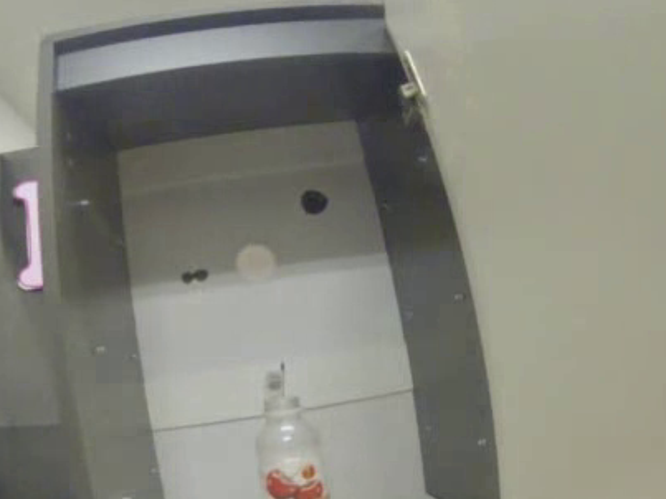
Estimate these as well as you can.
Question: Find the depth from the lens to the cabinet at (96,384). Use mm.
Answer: 437

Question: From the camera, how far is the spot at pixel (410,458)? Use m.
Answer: 0.71

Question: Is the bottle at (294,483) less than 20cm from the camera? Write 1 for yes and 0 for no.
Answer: 0

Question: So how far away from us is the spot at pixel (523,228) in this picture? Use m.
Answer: 0.39

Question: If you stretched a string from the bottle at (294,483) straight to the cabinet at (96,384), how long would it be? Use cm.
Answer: 22

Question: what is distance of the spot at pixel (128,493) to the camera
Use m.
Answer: 0.45

